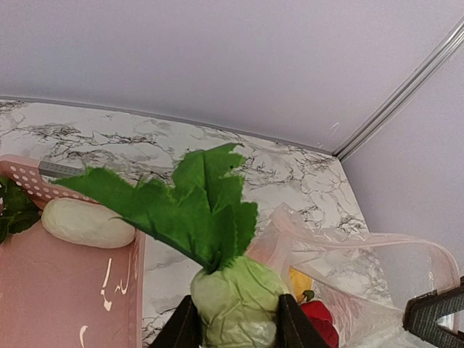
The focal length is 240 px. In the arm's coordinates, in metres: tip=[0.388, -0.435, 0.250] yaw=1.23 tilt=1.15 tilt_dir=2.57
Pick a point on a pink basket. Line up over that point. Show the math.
Pink basket: pixel (65, 290)
Where the gripper would land: (238, 306)
Error right in the image ~ -0.120 m
Error up in the image ~ 0.019 m
Image right, in the arm's axes = (cos(yaw), sin(yaw)) = (cos(1.23), sin(1.23)) = (0.334, 0.942)
Image up, in the arm's axes = (-sin(yaw), cos(yaw)) = (-0.942, 0.334)
Move = error right * image right + error up * image up = -0.120 * (0.334, 0.942) + 0.019 * (-0.942, 0.334) = (-0.058, -0.107) m
Target = tip + move = (0.388, -0.435) + (-0.058, -0.107) = (0.330, -0.542) m
Distance to move = sqrt((-0.058)**2 + (-0.107)**2) = 0.122 m
Lined up before the move (within 0.02 m)? 0.122 >= 0.02, so no
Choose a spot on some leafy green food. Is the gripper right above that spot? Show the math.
Leafy green food: pixel (235, 297)
Where the gripper would land: (238, 306)
Error right in the image ~ -0.009 m
Error up in the image ~ 0.000 m
Image right, in the arm's axes = (cos(yaw), sin(yaw)) = (cos(1.23), sin(1.23)) = (0.334, 0.942)
Image up, in the arm's axes = (-sin(yaw), cos(yaw)) = (-0.942, 0.334)
Move = error right * image right + error up * image up = -0.009 * (0.334, 0.942) + 0.000 * (-0.942, 0.334) = (-0.003, -0.008) m
Target = tip + move = (0.388, -0.435) + (-0.003, -0.008) = (0.385, -0.443) m
Distance to move = sqrt((-0.003)**2 + (-0.008)**2) = 0.009 m
Lined up (within 0.02 m)? 0.009 < 0.02, so yes
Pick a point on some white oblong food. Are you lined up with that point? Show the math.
White oblong food: pixel (87, 223)
Where the gripper would land: (238, 306)
Error right in the image ~ -0.104 m
Error up in the image ~ 0.097 m
Image right, in the arm's axes = (cos(yaw), sin(yaw)) = (cos(1.23), sin(1.23)) = (0.334, 0.942)
Image up, in the arm's axes = (-sin(yaw), cos(yaw)) = (-0.942, 0.334)
Move = error right * image right + error up * image up = -0.104 * (0.334, 0.942) + 0.097 * (-0.942, 0.334) = (-0.126, -0.066) m
Target = tip + move = (0.388, -0.435) + (-0.126, -0.066) = (0.262, -0.501) m
Distance to move = sqrt((-0.126)**2 + (-0.066)**2) = 0.142 m
Lined up (within 0.02 m)? 0.142 >= 0.02, so no
